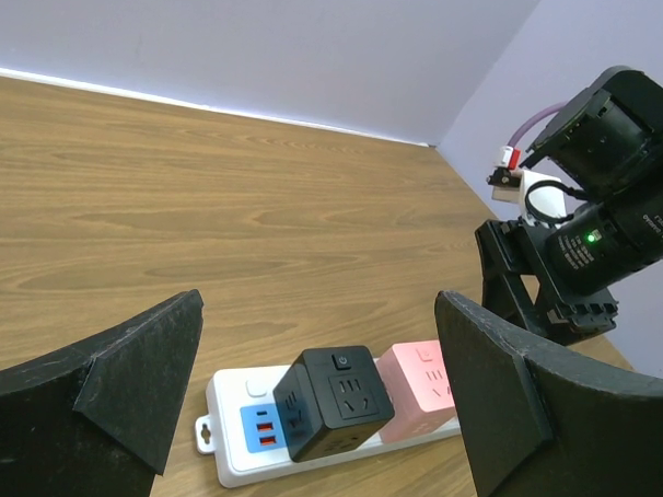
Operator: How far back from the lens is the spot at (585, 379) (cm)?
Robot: 7.1
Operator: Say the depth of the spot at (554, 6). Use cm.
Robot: 79.1
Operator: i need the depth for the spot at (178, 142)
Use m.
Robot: 0.558
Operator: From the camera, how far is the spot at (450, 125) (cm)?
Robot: 97.5
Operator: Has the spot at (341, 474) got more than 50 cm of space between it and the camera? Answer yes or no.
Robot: no
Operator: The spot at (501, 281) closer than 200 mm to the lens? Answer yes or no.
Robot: no
